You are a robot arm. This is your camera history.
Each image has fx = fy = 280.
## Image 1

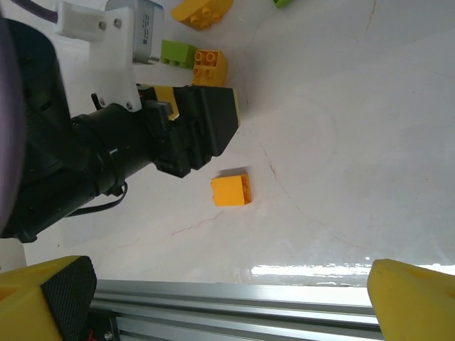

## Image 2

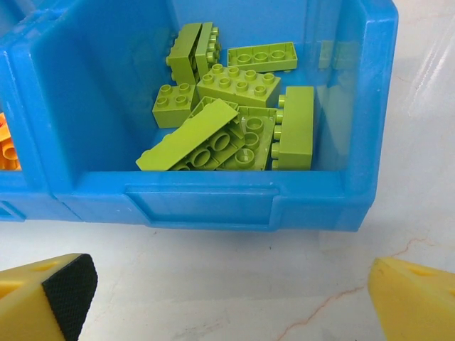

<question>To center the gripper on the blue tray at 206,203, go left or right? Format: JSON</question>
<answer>{"answer": "left"}</answer>
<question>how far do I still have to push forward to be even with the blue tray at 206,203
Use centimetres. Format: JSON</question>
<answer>{"answer_cm": 4.5}</answer>
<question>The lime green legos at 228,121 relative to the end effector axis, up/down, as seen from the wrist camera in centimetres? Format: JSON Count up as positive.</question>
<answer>{"up_cm": 2.4}</answer>
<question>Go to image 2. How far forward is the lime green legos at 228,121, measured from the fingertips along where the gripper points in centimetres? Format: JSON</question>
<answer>{"answer_cm": 9.2}</answer>
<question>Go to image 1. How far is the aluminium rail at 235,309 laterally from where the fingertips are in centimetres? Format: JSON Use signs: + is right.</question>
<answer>{"right_cm": 0.8}</answer>
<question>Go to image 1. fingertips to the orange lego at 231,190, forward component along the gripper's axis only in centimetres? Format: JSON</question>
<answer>{"answer_cm": 18.5}</answer>
